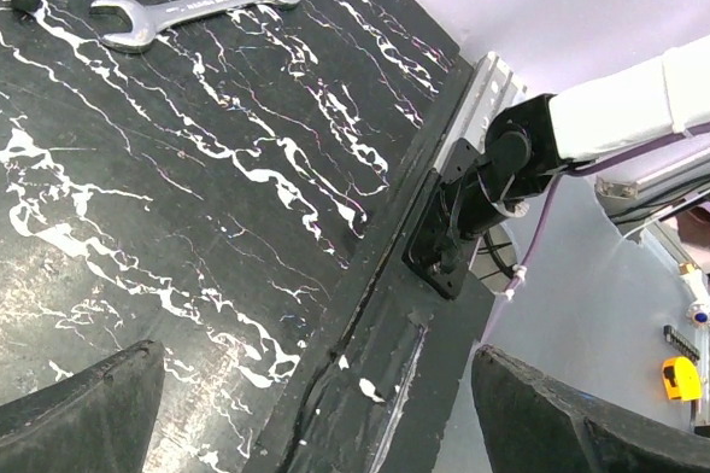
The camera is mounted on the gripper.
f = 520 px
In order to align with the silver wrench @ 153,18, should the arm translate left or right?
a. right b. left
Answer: b
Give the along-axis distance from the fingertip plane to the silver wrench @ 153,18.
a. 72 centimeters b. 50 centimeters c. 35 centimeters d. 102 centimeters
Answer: c
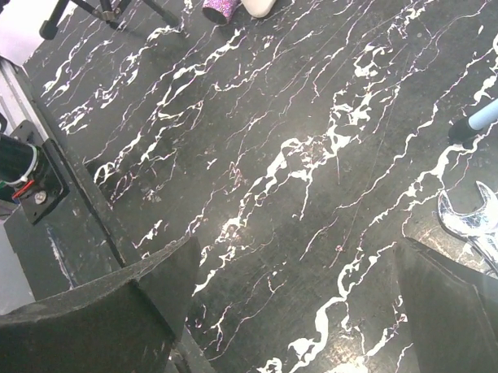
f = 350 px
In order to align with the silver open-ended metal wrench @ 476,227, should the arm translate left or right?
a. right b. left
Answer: a
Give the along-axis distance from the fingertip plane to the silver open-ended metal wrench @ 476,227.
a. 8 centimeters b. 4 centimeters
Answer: a
